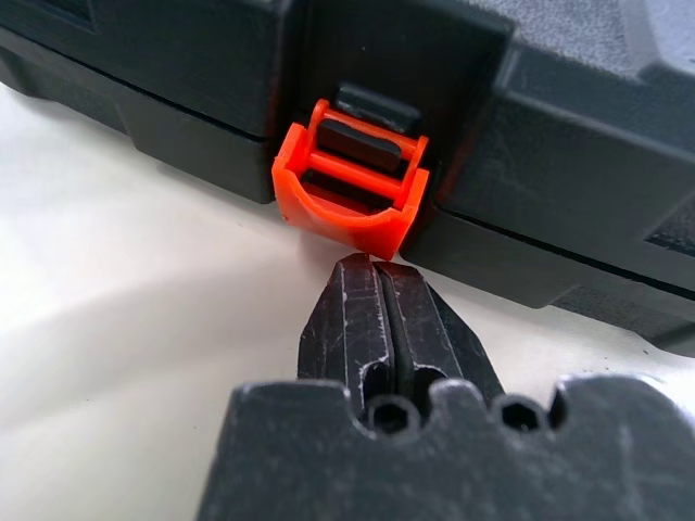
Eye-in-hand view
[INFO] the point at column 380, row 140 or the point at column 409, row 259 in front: The point at column 380, row 140.
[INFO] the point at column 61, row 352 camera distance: 91 mm.
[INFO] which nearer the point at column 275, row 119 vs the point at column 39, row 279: The point at column 275, row 119.
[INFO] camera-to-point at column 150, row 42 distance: 70 mm.
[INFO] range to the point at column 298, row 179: 78 mm.
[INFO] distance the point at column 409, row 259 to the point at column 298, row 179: 36 mm.
